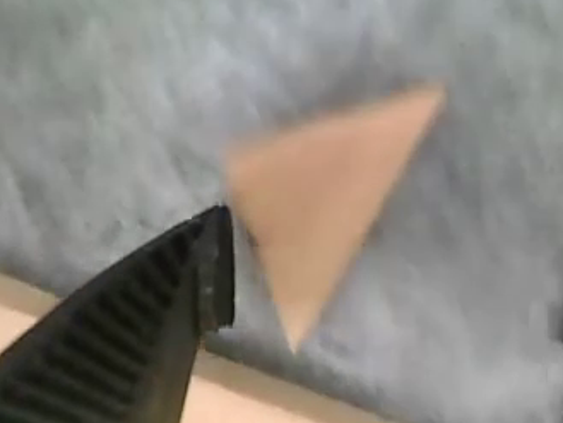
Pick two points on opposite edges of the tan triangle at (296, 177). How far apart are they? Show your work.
Physical span ≈ 2.5 cm
Edge pixels: (241, 146), (373, 221)
Span in pixels = √((373 − 241)² + (221 − 146)²) = 152 px
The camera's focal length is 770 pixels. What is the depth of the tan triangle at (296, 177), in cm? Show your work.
Depth = focal length × physical span / span in pixels = 770 × 2.5 / 152 = 12.7 cm
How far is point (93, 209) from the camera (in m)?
0.130
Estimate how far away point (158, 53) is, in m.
0.124
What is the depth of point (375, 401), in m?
0.137
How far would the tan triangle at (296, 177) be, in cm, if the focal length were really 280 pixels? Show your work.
Depth = focal length × physical span / span in pixels = 280 × 2.5 / 152 = 4.6 cm
